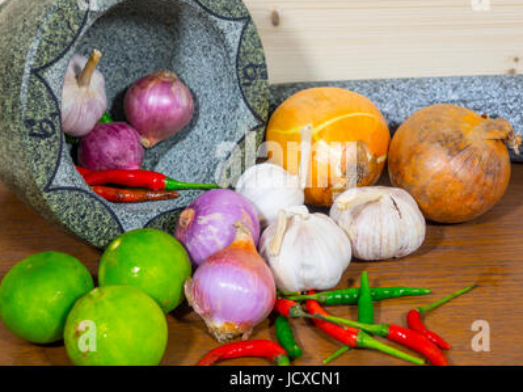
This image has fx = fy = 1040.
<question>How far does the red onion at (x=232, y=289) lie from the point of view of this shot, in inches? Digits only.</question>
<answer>17.9</answer>
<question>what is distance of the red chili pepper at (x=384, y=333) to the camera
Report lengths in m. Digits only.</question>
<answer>0.455</answer>
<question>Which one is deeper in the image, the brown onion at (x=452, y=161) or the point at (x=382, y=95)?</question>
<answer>point at (x=382, y=95)</answer>
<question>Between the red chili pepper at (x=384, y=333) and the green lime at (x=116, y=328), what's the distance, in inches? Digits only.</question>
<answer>4.6</answer>
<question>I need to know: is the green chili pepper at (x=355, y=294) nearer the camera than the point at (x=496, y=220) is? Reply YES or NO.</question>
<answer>YES</answer>
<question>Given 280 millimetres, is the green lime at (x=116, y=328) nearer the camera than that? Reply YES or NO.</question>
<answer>NO</answer>
